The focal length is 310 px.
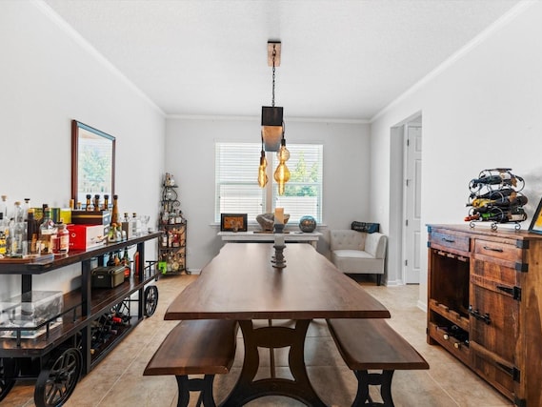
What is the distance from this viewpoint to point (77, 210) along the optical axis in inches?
105

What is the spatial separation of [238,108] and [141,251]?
2702mm

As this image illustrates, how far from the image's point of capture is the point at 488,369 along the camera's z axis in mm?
2079

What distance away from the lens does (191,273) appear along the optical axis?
5339 millimetres

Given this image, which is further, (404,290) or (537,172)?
(404,290)

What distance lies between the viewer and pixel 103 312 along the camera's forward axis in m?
2.32

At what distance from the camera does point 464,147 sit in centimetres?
298

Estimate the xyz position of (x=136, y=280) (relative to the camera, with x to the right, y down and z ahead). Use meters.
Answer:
(-1.35, 0.77, 3.15)

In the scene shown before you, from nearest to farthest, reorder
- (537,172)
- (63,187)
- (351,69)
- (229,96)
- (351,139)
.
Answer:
(537,172) → (63,187) → (351,69) → (229,96) → (351,139)

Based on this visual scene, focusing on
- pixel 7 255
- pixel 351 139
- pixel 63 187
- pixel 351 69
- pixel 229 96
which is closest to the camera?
pixel 7 255

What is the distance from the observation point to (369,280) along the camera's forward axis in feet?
16.8

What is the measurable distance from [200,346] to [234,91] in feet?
10.8

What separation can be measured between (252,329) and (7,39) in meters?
2.40

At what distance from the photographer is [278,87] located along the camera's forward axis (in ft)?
13.0

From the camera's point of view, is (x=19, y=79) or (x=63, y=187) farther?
(x=63, y=187)

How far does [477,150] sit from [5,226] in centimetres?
363

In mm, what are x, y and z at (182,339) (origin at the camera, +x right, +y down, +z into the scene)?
(-510, 784, 1805)

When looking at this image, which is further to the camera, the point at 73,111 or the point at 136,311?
the point at 136,311

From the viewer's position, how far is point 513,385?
187 centimetres

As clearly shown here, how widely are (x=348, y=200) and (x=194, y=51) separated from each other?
11.5ft

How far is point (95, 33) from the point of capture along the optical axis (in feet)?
9.03

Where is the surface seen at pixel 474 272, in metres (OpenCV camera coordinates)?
(1.47, 0.49, 2.24)

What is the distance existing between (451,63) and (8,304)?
4.14 metres
